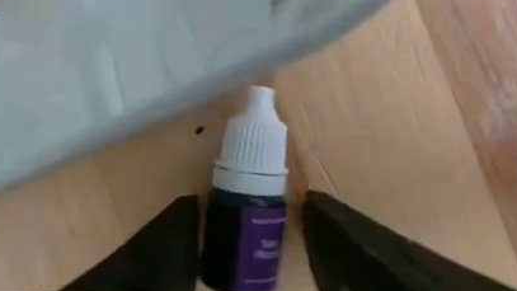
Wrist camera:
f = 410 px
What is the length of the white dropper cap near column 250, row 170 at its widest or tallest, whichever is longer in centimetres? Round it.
approximately 3 cm
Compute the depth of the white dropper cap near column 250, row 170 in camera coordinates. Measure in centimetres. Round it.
approximately 10 cm
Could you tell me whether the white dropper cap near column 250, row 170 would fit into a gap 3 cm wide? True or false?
true
